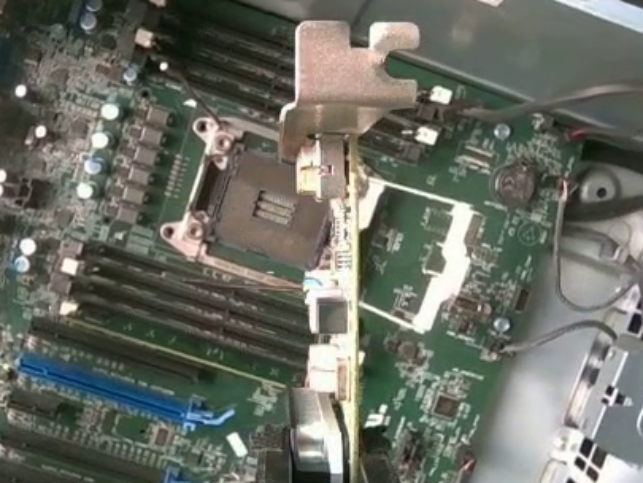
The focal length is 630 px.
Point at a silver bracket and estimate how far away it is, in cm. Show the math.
Position in the image: (345, 91)
Opposite edges: (295, 91), (416, 93)
Size in the image = √((416 - 295)² + (93 - 91)²) = 121 px
Physical size ≈ 2.4 cm
Depth = focal length × physical size / size in the image = 630 × 2.4 / 121 = 12.5 cm
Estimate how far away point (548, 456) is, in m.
0.36
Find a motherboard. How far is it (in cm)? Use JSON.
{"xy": [134, 326], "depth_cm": 32.4}
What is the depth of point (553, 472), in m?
0.36
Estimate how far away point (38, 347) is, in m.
0.33
